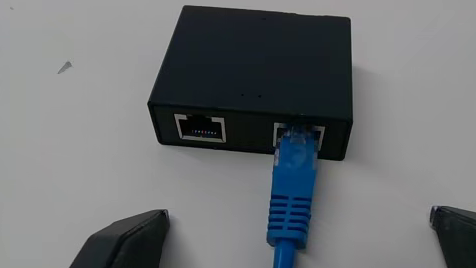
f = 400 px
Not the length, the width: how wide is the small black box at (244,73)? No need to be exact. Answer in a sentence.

A grasp on the small black box at (244,73) requires a jaw opening of about 0.05 meters.

